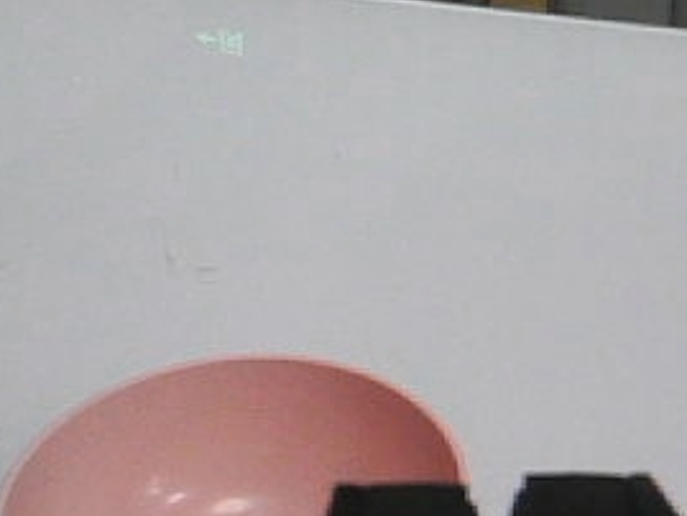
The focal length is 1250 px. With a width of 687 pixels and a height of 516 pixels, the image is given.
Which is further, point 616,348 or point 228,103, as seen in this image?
point 228,103

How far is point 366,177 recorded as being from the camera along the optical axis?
0.666 metres

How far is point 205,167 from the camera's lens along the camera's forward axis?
67.7cm

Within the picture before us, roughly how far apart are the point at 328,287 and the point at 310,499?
0.554ft

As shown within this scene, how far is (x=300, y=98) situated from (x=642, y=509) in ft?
2.164

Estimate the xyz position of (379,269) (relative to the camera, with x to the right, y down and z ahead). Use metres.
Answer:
(0.017, 0.005, 0.585)

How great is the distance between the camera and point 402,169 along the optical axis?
671mm

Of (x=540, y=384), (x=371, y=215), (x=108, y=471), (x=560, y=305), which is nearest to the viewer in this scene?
(x=108, y=471)

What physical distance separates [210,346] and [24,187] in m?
0.179

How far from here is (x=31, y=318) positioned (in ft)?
1.821

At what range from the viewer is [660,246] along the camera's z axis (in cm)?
59.9

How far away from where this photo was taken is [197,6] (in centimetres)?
89.0

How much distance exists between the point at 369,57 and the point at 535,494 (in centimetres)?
71.4

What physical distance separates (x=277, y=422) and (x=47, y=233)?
9.43 inches

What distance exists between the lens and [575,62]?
799mm

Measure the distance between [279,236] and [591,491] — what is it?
0.506 m

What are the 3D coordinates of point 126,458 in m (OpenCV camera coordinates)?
(-0.070, 0.065, 0.418)

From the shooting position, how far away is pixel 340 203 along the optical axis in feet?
2.104

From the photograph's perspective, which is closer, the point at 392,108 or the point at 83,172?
the point at 83,172

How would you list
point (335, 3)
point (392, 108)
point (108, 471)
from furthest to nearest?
point (335, 3) → point (392, 108) → point (108, 471)

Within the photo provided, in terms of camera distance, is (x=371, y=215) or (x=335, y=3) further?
(x=335, y=3)

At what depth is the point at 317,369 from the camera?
0.422 metres

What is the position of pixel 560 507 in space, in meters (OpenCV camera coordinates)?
(0.019, 0.022, 0.110)
